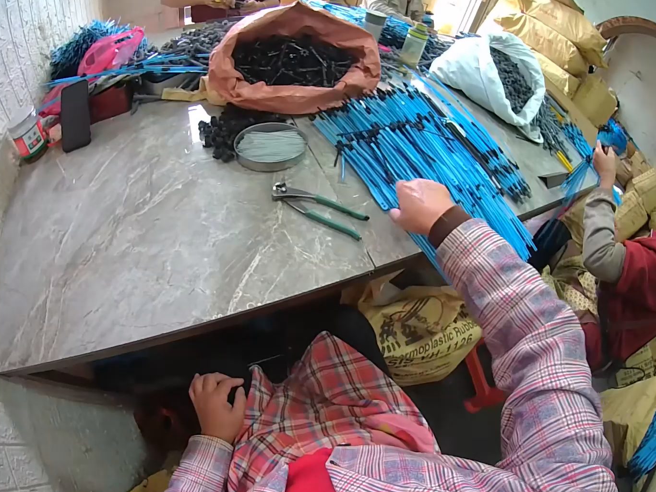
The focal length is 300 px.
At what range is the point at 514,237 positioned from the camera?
0.50m

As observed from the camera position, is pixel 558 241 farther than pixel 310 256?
Yes

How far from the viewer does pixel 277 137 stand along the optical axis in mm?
529

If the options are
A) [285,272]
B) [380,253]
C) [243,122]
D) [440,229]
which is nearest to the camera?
[440,229]

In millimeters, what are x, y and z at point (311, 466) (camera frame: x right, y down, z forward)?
(-17, 264, 282)

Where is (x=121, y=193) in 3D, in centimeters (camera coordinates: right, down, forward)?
(-36.2, -9.5, 42.0)

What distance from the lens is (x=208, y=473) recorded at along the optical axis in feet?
0.99

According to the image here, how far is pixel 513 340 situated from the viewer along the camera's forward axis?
27.5 centimetres

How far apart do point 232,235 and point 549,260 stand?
109.9cm

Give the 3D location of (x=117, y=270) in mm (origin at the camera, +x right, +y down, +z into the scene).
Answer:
(-306, 34, 350)

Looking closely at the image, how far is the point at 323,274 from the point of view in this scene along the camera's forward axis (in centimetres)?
41.9

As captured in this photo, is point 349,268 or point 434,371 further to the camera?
point 434,371

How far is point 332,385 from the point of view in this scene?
0.50 m

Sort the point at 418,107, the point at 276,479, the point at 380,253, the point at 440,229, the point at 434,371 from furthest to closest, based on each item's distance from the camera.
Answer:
the point at 434,371 → the point at 418,107 → the point at 380,253 → the point at 440,229 → the point at 276,479

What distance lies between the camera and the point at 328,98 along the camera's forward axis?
0.58 metres

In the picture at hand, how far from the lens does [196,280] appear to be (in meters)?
0.38

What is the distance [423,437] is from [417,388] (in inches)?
31.63

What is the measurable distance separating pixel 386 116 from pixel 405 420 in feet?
1.90

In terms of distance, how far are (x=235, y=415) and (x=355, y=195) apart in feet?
1.39

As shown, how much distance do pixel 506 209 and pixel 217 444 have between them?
0.67m

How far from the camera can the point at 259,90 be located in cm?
52.2

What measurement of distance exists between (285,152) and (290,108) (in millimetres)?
140

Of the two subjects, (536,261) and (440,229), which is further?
(536,261)
